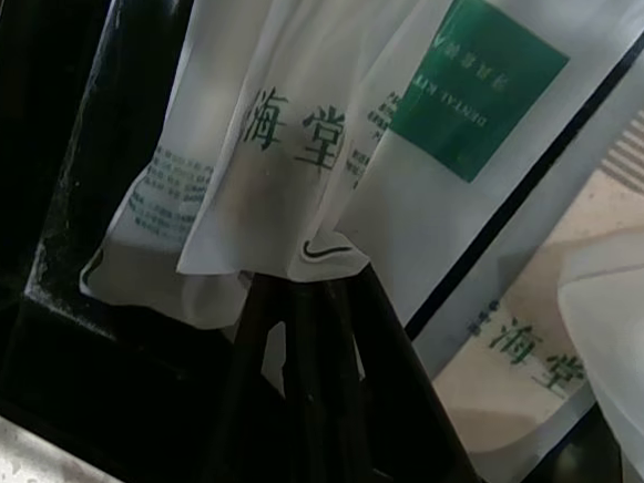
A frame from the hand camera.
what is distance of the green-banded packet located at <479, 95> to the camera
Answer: about 141 mm
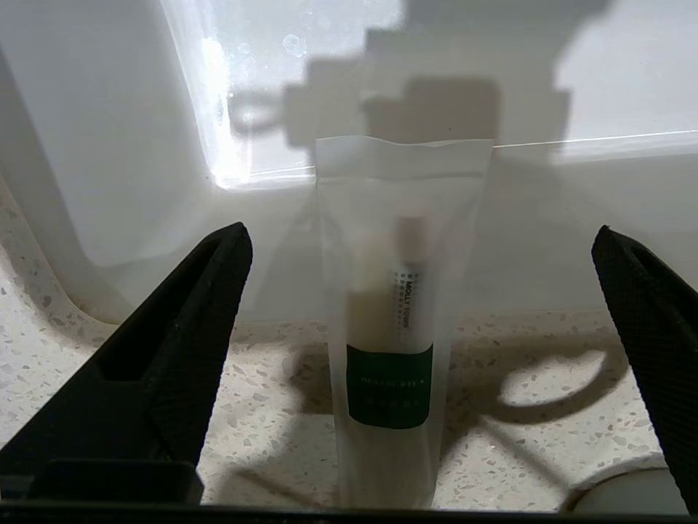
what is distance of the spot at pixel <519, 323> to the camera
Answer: about 145 mm
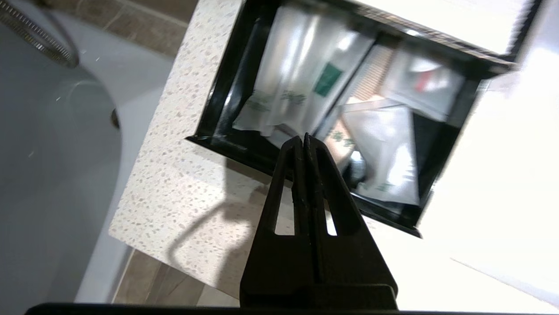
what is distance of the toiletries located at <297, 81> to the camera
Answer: about 265 mm
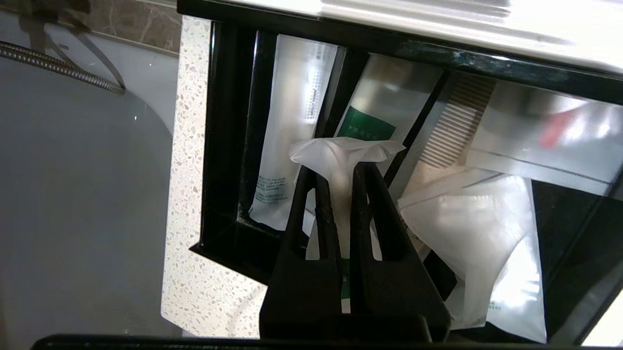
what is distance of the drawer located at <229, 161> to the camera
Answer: about 203 mm
